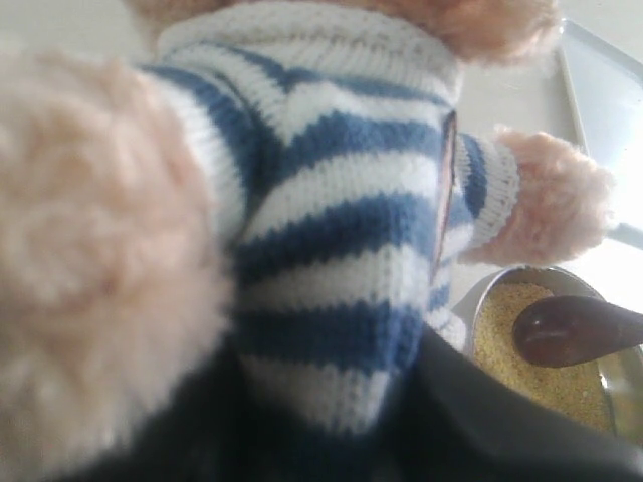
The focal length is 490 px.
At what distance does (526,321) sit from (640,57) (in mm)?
534

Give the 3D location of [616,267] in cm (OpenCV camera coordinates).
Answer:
(24.8, 4.1, 41.7)

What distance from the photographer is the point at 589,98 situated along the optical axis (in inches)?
20.61

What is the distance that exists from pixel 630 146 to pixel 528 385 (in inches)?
14.63

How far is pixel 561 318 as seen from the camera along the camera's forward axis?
26.1 centimetres

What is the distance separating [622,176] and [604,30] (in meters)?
0.243

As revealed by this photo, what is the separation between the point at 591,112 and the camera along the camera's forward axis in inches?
20.14

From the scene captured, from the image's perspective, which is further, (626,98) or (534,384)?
(626,98)

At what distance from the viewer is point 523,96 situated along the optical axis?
0.465 m

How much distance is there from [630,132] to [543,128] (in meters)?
0.150

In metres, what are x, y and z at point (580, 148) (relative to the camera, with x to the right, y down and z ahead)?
(0.245, -0.066, 0.470)

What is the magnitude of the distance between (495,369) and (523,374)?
2.0cm

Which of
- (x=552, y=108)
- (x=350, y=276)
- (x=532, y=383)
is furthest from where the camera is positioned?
(x=552, y=108)

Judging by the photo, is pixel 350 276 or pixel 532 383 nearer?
pixel 350 276

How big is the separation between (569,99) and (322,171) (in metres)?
0.517

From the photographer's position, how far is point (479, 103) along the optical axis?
1.404 ft

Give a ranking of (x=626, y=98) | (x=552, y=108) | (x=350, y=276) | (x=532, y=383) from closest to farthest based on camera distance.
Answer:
(x=350, y=276) → (x=532, y=383) → (x=552, y=108) → (x=626, y=98)

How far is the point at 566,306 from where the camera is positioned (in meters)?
0.263

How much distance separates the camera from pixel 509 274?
0.269 m

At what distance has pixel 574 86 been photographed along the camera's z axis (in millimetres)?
520

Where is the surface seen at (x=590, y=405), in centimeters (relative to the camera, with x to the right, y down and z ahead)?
(15.1, 10.4, 27.8)

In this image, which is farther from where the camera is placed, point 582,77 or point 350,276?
point 582,77

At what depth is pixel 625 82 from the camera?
1.911 ft
